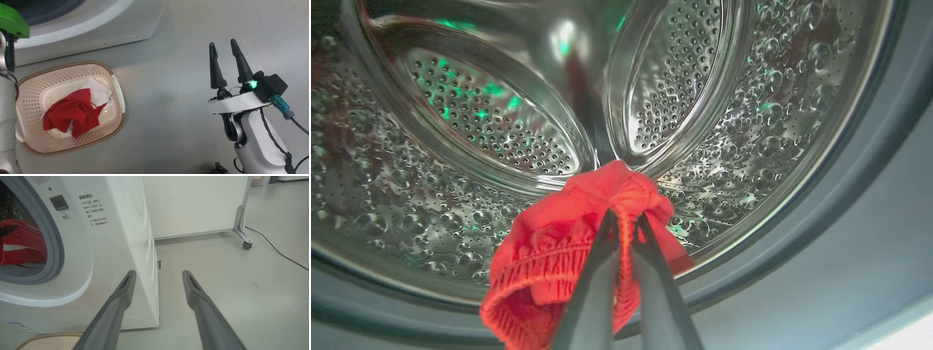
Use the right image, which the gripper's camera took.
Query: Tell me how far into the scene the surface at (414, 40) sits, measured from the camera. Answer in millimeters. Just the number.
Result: 238
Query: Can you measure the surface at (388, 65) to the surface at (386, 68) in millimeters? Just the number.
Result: 4
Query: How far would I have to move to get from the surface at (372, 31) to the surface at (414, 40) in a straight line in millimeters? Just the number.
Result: 34
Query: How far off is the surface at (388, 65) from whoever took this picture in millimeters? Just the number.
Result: 237
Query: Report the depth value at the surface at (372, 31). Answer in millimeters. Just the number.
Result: 217
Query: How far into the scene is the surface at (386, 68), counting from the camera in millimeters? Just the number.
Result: 236
